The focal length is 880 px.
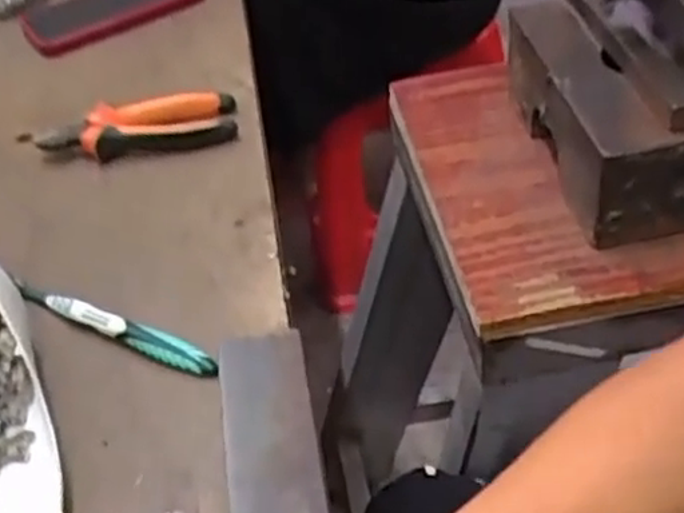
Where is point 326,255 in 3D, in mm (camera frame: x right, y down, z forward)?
(-26, -1, 1526)

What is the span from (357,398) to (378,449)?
12.7cm

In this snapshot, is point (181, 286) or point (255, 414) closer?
point (255, 414)

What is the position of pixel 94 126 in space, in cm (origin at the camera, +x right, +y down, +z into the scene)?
(-18.7, -9.8, 67.2)

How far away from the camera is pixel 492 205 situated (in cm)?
65.1

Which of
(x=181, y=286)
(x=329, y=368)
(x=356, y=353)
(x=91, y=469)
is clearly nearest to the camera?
(x=91, y=469)

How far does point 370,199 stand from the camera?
58.80 inches

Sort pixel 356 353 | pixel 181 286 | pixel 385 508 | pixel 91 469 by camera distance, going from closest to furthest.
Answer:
pixel 91 469 < pixel 181 286 < pixel 385 508 < pixel 356 353

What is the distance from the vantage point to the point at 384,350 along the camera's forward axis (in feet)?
3.444

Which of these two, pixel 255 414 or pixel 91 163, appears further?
pixel 91 163

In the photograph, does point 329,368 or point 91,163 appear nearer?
point 91,163

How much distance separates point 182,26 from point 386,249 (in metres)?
0.289

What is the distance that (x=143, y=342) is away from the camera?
0.525 meters

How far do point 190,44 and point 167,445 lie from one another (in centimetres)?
44.4

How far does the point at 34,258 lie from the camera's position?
0.594 metres

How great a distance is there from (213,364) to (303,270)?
101.1cm

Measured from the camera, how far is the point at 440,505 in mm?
651

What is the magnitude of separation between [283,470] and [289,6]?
91.5 cm

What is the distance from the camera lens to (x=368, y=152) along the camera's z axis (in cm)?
144.1

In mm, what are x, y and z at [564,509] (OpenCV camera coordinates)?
(93, 106, 366)

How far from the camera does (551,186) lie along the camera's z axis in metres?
0.662

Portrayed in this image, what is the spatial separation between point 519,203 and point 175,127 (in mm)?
267

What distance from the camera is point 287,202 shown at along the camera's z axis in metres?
1.469
